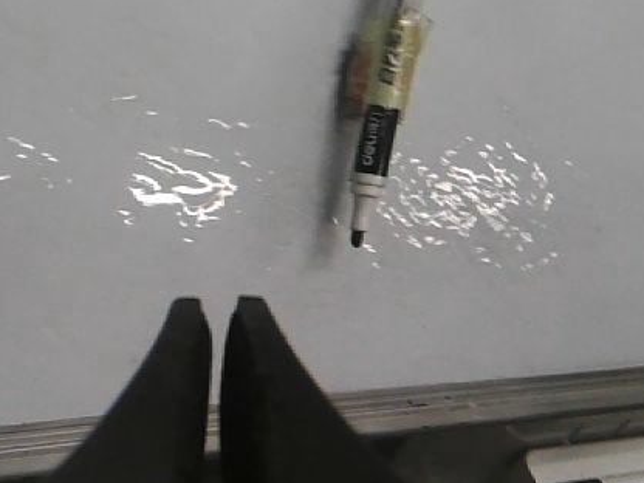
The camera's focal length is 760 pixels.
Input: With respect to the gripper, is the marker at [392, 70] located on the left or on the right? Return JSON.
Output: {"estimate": "right"}
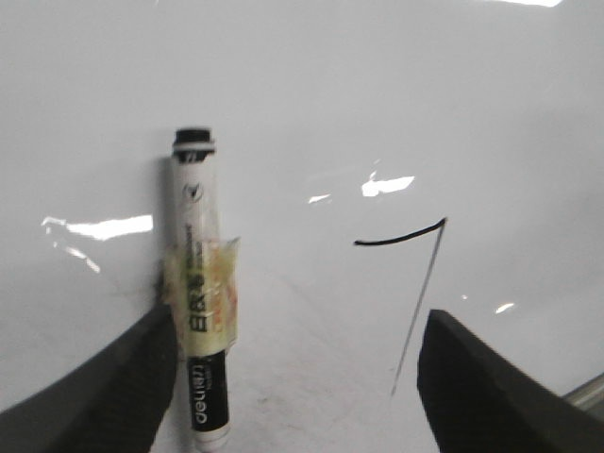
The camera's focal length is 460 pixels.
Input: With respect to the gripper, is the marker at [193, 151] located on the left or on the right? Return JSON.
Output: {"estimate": "left"}
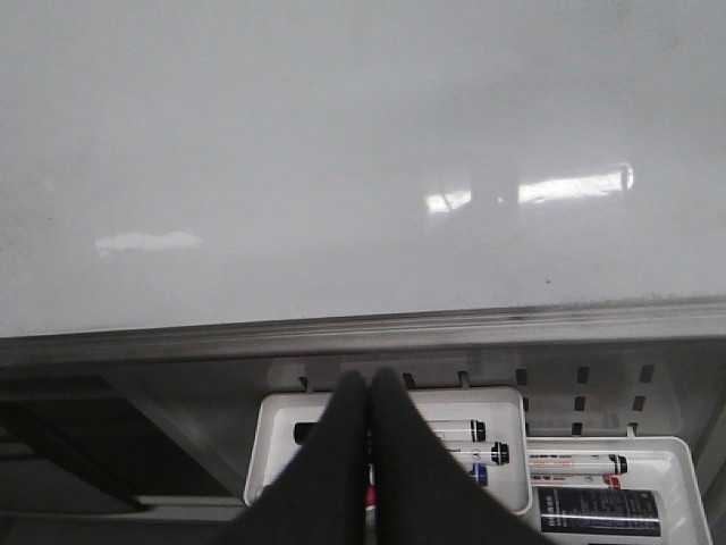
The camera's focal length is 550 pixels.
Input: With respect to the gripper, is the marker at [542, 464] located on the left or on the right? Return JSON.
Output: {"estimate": "right"}
